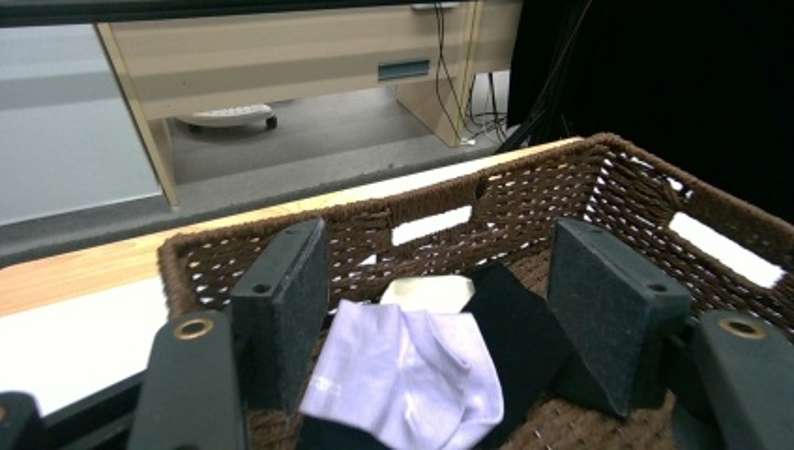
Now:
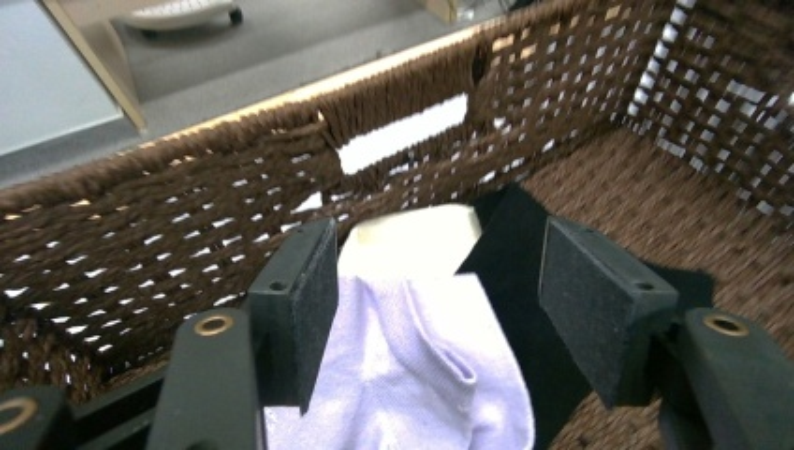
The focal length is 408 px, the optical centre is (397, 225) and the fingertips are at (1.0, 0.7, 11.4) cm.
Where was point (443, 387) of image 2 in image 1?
[449, 372]
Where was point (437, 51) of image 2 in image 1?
[456, 178]
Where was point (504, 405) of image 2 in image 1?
[486, 395]
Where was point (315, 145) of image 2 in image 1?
[381, 224]
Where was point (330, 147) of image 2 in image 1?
[389, 226]
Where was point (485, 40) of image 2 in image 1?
[485, 174]
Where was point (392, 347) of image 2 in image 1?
[418, 349]
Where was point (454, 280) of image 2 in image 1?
[458, 315]
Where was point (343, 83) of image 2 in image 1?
[395, 189]
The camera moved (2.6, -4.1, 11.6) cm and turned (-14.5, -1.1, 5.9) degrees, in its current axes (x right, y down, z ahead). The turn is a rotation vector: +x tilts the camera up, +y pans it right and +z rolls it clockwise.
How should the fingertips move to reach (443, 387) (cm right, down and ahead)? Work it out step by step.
In image 1: (449, 372)
Lens distortion: small
With the camera's turn undone = (449, 372) rotated by (14.5, 1.1, -5.9) degrees = (463, 257)
Parallax in y = 257 - 387 = -130 px
Pixels from centre = 257 - 225 = 32 px
Depth = (focal length * move down - pixels from centre * move ahead) / parallax = (408 * (-4.1) - 32 * 11.6) / (-130) = (-1672.8 - 371.2) / (-130) = -2044 / (-130) = 15.7 cm
Right of the camera = (x - centre x) * depth / focal length = (443 - 397) * 15.7 / 408 = 1.8 cm
Down from the camera = (y - centre y) * depth / focal length = (387 - 225) * 15.7 / 408 = 6.2 cm
From the fingertips = (right, down, depth) - fingertips = (1.8, 6.2, 15.7) - (1.0, 0.7, 11.4) = (0.8, 5.5, 4.3) cm
Would closing now pinch that exact spot? no
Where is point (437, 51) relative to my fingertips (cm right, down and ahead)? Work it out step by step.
In image 1: (456, 178)
Lens distortion: small
With the camera's turn undone = (456, 178) rotated by (14.5, 1.1, -5.9) degrees = (457, 61)
Parallax in x = 457 - 437 = 20 px
Pixels from centre = 457 - 397 = 60 px
Depth = (focal length * move right - pixels from centre * move ahead) / parallax = (408 * 2.6 - 60 * 11.6) / 20 = (1060.8 - 696) / 20 = 364.8 / 20 = 18.2 cm
Right of the camera = (x - centre x) * depth / focal length = (437 - 397) * 18.2 / 408 = 1.8 cm
Down from the camera = (y - centre y) * depth / focal length = (51 - 225) * 18.2 / 408 = -7.8 cm
From the fingertips = (right, down, depth) - fingertips = (1.8, -7.8, 18.2) - (1.0, 0.7, 11.4) = (0.8, -8.5, 6.8) cm
Would closing now pinch that exact spot? no
